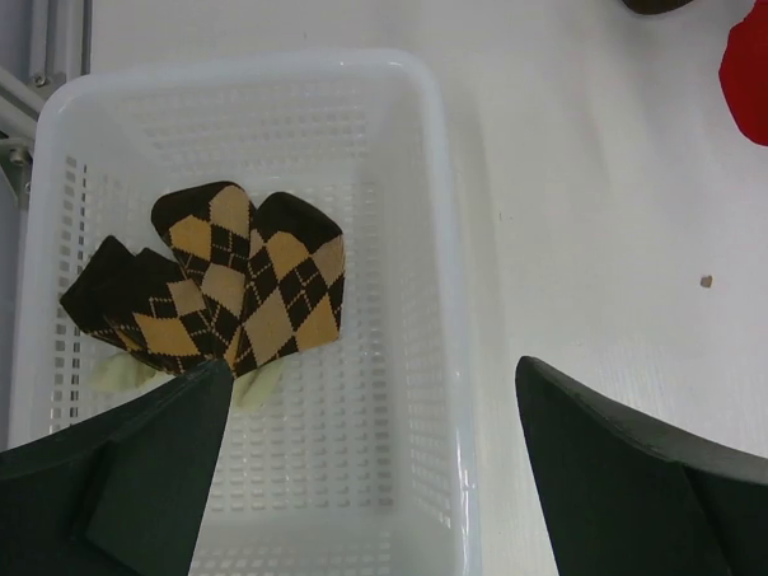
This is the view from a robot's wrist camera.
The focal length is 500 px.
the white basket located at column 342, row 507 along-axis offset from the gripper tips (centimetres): 4
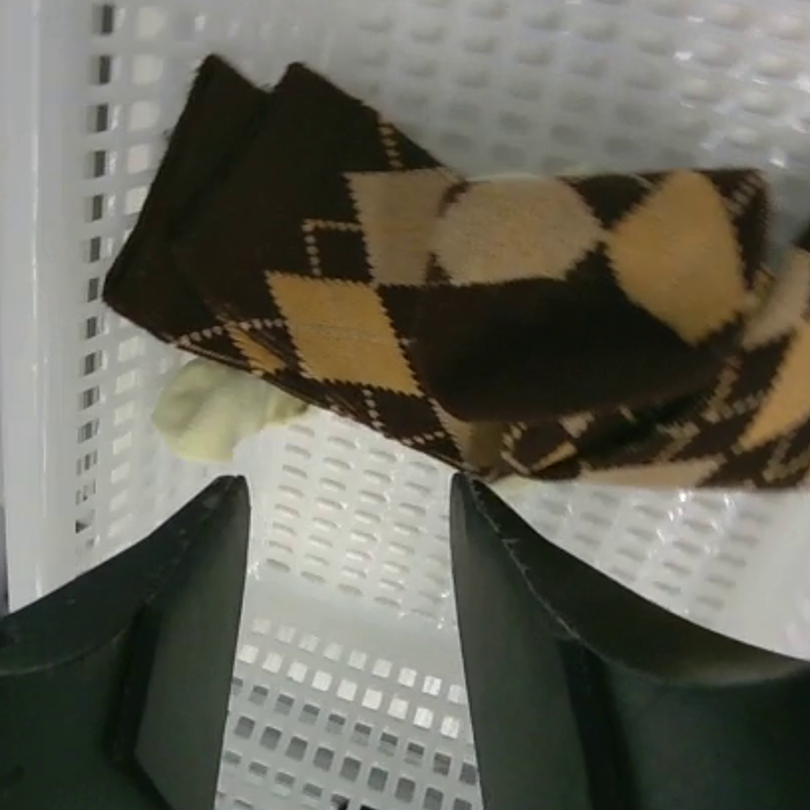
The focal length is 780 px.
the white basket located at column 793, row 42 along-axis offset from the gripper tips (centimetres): 12
